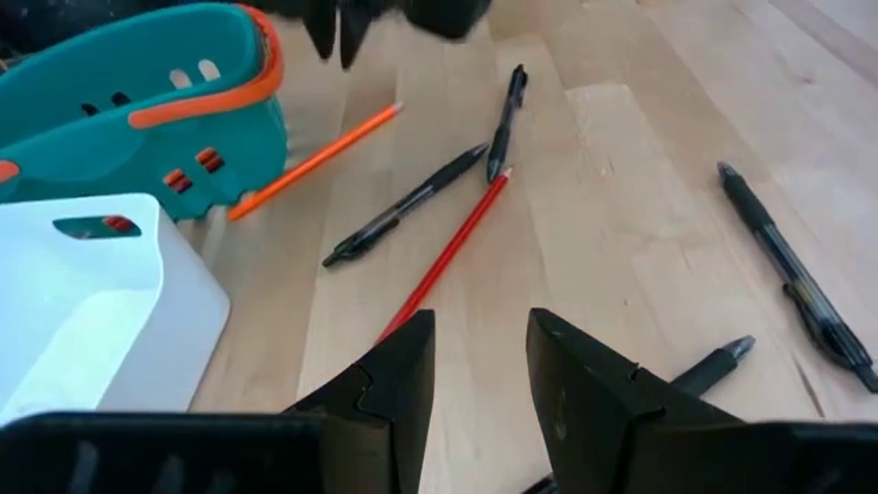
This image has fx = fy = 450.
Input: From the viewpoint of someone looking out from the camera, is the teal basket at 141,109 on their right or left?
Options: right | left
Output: left
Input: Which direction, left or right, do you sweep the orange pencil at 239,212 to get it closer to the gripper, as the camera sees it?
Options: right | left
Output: right
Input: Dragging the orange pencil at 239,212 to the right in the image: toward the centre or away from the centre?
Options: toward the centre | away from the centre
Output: toward the centre
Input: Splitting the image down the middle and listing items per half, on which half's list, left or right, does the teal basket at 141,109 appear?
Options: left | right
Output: left
